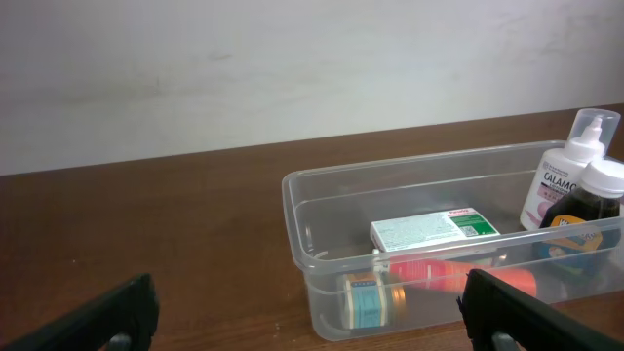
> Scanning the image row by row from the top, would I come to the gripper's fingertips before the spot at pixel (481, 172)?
No.
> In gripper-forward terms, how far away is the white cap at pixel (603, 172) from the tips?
About 15.9 cm.
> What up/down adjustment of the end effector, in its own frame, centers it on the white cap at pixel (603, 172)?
It's 3.7 cm down in the gripper's frame.
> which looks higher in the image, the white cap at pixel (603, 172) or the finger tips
The white cap at pixel (603, 172) is higher in the image.
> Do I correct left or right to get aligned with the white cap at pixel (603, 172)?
My answer: right.
